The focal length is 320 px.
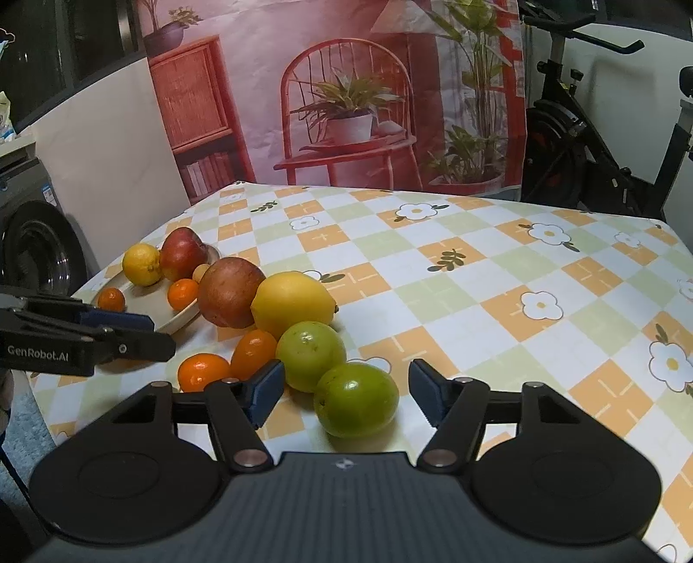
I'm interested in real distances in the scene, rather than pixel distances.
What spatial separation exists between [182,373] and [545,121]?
4.540 ft

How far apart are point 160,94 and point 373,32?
24.61 inches

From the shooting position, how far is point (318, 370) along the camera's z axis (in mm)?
191

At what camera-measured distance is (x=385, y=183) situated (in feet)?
3.334

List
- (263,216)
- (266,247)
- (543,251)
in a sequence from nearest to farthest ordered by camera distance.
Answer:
1. (543,251)
2. (266,247)
3. (263,216)

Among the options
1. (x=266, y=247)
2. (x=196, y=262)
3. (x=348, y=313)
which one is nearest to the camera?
(x=348, y=313)

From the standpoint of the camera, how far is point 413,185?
1046 millimetres

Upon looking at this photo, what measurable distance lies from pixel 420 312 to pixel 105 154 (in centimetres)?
129.6

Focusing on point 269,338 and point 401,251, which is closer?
point 269,338

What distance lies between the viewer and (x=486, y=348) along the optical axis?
0.219 m

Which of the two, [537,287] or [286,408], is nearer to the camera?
[286,408]

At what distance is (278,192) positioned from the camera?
22.68 inches

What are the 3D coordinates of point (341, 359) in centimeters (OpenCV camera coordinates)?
(-0.2, 4.7, 20.2)

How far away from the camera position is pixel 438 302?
27.0 cm

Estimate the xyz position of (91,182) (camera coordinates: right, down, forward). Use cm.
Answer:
(-101.4, -40.9, 94.7)

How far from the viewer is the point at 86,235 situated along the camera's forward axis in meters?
1.041

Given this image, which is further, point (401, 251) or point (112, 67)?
point (112, 67)

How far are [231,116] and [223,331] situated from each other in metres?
0.729

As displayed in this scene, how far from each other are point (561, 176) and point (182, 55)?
4.495ft

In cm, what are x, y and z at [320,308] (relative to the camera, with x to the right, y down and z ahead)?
(-1.8, 1.7, 23.6)

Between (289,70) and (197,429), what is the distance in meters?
0.884

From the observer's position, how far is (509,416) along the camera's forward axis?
81 millimetres

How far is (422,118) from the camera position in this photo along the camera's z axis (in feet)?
3.030
